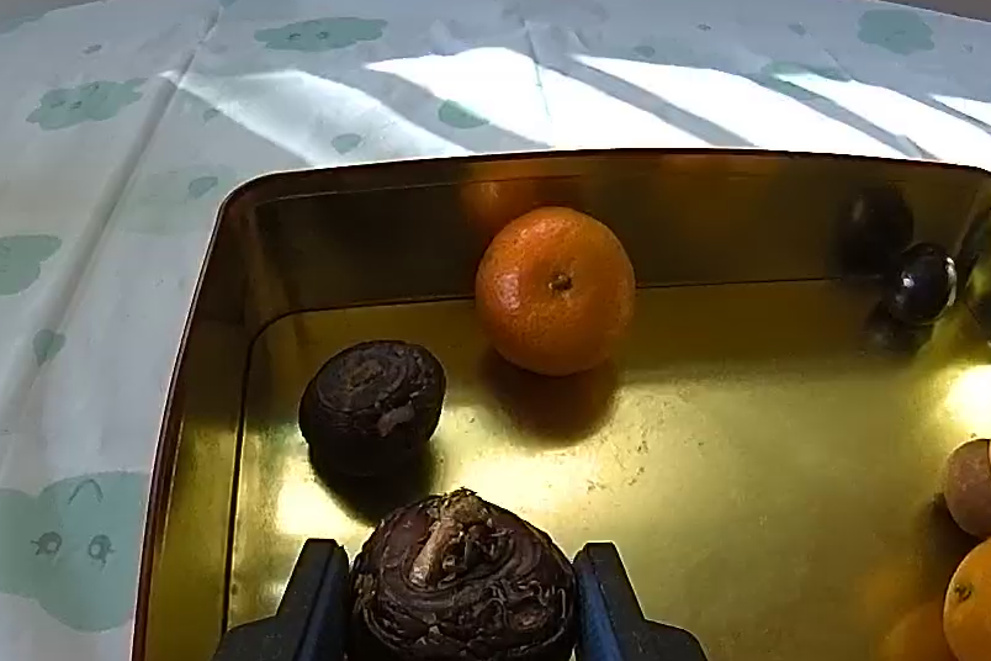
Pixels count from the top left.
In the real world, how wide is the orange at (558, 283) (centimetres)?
The physical width of the orange at (558, 283) comes out to 4.0 cm.
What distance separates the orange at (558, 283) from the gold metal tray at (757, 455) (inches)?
The vector from the orange at (558, 283) to the gold metal tray at (757, 455) has a length of 2.7 in.
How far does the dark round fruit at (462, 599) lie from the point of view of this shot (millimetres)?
The depth of the dark round fruit at (462, 599) is 105 mm.
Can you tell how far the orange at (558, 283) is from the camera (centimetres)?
The distance between the lens and the orange at (558, 283) is 17.9 cm.
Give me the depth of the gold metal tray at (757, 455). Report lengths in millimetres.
The z-distance from the camera to the gold metal tray at (757, 455) is 184 mm.
